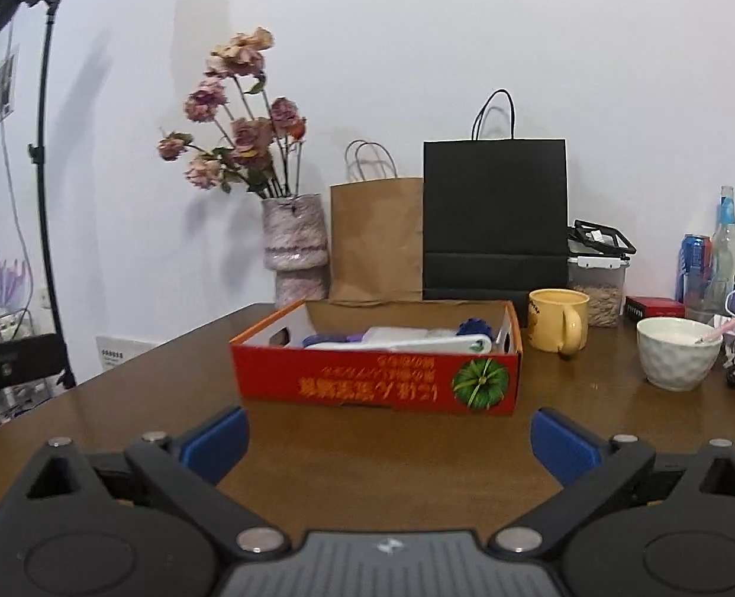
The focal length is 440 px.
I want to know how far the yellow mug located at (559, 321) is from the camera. 59.0 cm.
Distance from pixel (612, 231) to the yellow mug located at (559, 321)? 26.4 cm.
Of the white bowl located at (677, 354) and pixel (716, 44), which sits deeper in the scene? Pixel (716, 44).
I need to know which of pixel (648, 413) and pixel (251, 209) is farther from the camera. Pixel (251, 209).
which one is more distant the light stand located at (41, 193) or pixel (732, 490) The light stand located at (41, 193).
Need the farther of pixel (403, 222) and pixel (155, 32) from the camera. Pixel (155, 32).
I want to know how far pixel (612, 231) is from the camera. 71.3 cm.
